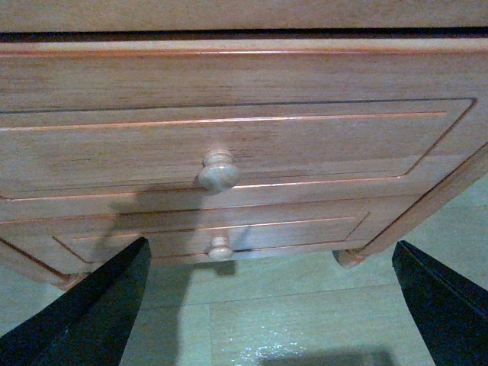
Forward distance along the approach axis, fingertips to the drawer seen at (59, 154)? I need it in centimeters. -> About 6.2 centimeters along the axis.
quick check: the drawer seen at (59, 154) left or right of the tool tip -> My answer: left.
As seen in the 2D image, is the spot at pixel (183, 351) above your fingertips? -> No.
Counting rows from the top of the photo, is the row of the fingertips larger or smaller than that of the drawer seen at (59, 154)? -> The row number is larger for the fingertips.
